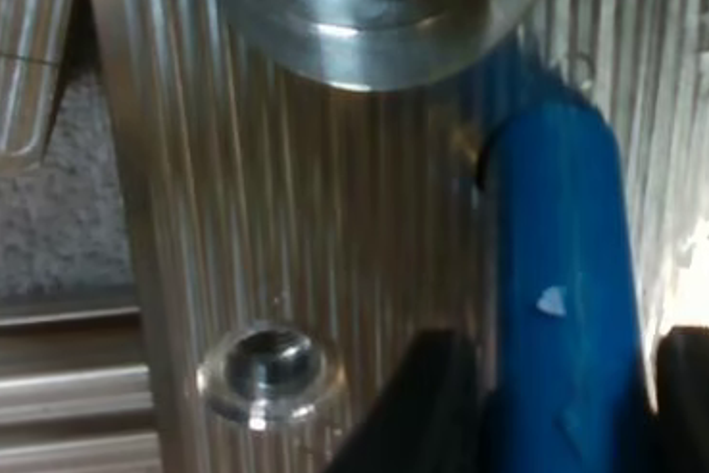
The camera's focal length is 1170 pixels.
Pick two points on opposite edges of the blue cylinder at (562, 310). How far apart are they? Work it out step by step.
Physical size ≈ 1.4 cm
Edge pixels: (497, 312), (634, 309)
Apparent size = √((634 - 497)² + (312 - 309)²) = 137 px
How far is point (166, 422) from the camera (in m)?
0.164
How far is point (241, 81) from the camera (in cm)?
14.1
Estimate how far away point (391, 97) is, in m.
0.145
